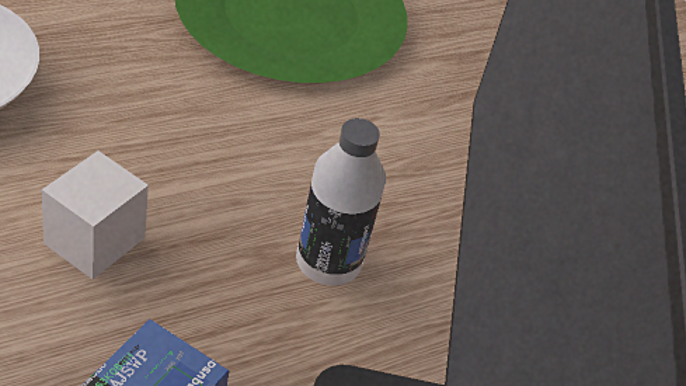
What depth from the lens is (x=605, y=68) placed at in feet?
1.501

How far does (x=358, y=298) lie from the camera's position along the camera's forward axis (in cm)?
93.7

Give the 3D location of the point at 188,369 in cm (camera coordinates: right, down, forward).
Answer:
(-10.6, 12.2, 77.7)

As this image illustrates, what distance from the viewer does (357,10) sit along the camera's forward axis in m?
1.194

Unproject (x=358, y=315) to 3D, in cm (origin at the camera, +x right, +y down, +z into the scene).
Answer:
(1.3, 10.2, 92.5)

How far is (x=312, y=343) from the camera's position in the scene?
2.949 ft

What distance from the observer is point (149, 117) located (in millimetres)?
1040

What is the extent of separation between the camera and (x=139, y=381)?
76.6 centimetres

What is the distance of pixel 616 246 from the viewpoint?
0.382 metres

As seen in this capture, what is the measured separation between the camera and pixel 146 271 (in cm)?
92.1

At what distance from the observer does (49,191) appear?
0.876 meters
